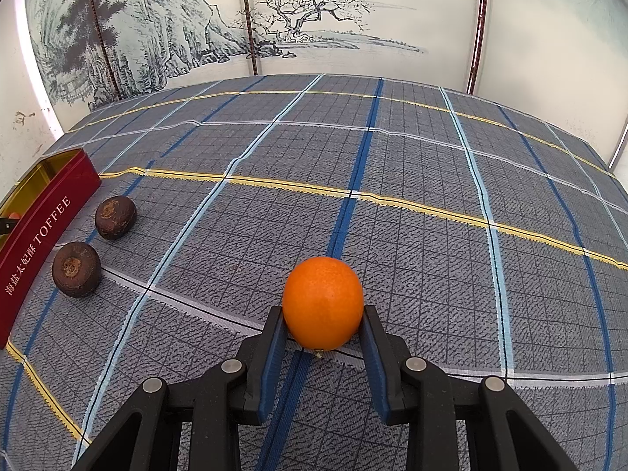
1. Looking at this photo, what's the depth of the orange fruit seen at (324,302), in cm? Answer in JSON.
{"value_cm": 10.0}
2. width of the orange fruit seen at (324,302), in cm? Answer in JSON.
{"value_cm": 3.3}
